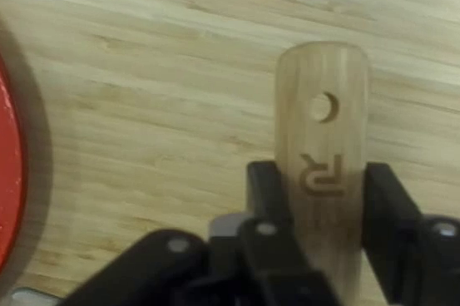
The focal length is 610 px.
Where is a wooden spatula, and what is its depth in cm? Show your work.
Location: (323, 67)
Edge pixels: (282, 174), (363, 177)
Apparent size = √((363 - 282)² + (177 - 174)²) = 81 px
True size ≈ 2.2 cm
Depth = focal length · true size / apparent size = 610 · 2.2 / 81 = 16.6 cm
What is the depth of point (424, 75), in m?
0.32
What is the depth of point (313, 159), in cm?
15.9
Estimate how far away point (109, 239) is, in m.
0.34
